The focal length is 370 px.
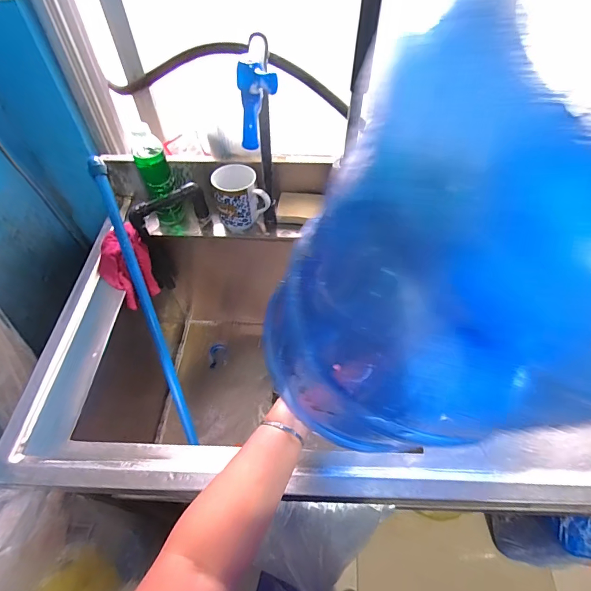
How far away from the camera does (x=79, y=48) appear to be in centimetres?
71.9

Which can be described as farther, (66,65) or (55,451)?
(66,65)

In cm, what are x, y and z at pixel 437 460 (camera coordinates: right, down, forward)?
(20.1, 23.4, 52.3)

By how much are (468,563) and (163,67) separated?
1.749 metres

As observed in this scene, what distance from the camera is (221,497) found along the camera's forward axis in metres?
0.382

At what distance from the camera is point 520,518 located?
1.029 m

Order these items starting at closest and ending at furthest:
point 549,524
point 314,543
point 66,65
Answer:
point 66,65 < point 314,543 < point 549,524

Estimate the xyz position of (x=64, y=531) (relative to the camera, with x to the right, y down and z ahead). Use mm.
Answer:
(-438, 448, 700)

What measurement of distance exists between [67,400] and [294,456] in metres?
0.397

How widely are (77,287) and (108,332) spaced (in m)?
0.127

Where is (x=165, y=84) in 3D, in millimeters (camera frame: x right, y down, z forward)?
(-280, -455, 795)

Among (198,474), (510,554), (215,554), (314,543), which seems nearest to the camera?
(215,554)

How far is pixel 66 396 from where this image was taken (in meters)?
0.592

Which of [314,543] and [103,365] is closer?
[103,365]

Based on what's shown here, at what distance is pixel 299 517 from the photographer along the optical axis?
0.758 meters

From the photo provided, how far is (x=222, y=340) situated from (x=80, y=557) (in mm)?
545

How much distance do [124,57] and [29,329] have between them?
627mm

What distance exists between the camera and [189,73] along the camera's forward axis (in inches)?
30.99

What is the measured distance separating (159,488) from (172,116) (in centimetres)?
76.2

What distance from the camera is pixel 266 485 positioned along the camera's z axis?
1.304 ft

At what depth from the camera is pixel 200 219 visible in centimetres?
80.1

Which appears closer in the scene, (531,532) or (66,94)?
(66,94)

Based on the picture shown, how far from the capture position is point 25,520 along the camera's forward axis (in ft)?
1.946
